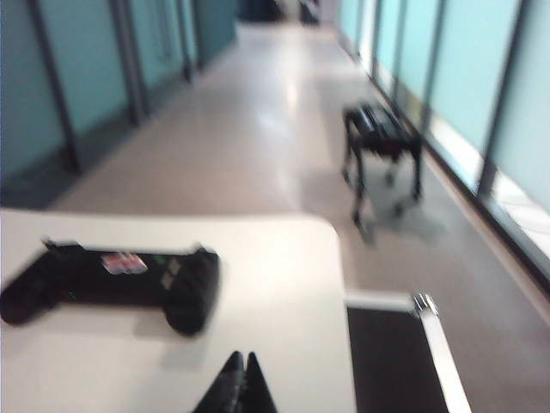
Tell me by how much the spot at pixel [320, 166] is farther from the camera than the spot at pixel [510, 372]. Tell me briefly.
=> It's 1.39 meters farther away.
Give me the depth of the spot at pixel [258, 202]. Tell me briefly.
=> Somewhere near 2.13 meters.
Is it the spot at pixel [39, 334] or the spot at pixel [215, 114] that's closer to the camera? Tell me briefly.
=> I'd say the spot at pixel [39, 334].
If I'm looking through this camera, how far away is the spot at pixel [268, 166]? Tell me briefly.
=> Close to 2.57 meters.
